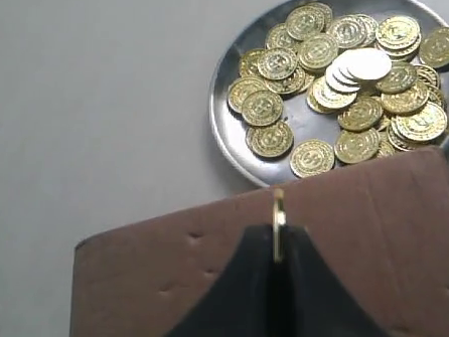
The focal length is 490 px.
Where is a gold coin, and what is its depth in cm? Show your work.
Position in the image: (312, 157)
Edge pixels: (290, 163), (333, 152)
Span in the image = √((333 − 290)² + (163 − 152)²) = 44 px
Real span ≈ 3.3 cm
Distance from the camera = focal length × real span ÷ span in the image = 490 × 3.3 ÷ 44 = 36.8 cm
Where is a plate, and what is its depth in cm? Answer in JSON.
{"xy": [380, 3], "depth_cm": 42.5}
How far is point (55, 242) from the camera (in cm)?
38.9
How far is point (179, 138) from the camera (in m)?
0.41
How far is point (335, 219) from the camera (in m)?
0.24
